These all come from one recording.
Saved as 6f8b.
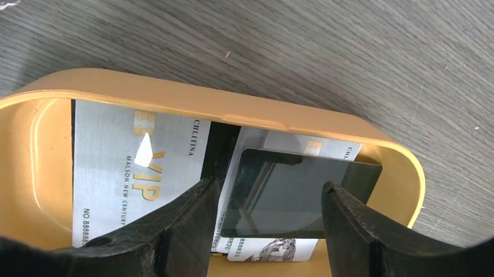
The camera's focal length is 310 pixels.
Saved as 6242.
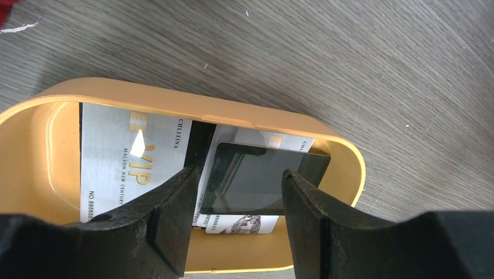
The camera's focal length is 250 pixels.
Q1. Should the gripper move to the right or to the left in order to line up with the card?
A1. left

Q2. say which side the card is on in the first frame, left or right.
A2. left

